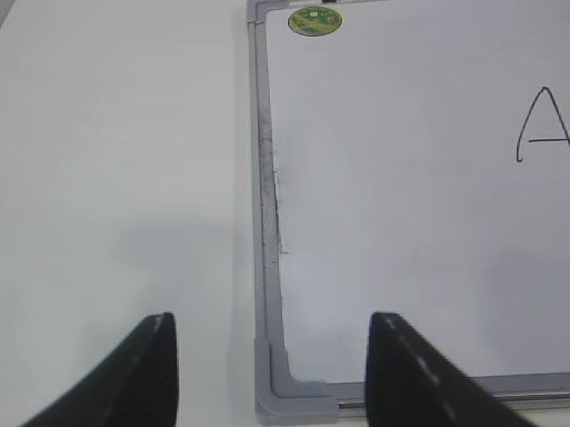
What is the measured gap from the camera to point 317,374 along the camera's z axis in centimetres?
32.8

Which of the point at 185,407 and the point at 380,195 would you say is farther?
the point at 380,195

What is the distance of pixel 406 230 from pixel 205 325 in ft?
0.511

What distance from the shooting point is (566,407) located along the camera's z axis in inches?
12.54

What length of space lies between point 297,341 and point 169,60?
0.336 m

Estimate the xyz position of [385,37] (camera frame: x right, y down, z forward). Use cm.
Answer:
(9.8, -17.4, 54.6)

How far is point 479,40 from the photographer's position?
53.5 cm

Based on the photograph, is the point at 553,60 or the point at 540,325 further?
the point at 553,60

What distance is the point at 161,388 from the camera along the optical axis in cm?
10.3

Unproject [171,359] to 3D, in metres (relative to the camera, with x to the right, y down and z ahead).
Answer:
(-0.023, 0.030, 0.112)

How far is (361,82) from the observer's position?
0.502 metres

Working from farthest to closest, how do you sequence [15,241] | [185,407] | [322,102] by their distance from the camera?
1. [322,102]
2. [15,241]
3. [185,407]

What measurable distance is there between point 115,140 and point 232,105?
4.34 inches

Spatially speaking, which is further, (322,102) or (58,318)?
(322,102)

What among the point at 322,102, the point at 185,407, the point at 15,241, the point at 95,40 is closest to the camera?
the point at 185,407

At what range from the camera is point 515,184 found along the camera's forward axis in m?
0.418

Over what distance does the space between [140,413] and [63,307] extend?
30.7cm

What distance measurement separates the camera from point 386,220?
400 millimetres

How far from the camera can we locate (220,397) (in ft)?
1.071

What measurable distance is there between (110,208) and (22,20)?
0.324m

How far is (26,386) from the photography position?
33.4 centimetres

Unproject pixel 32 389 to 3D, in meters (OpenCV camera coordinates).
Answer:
(-0.155, 0.108, 0.332)
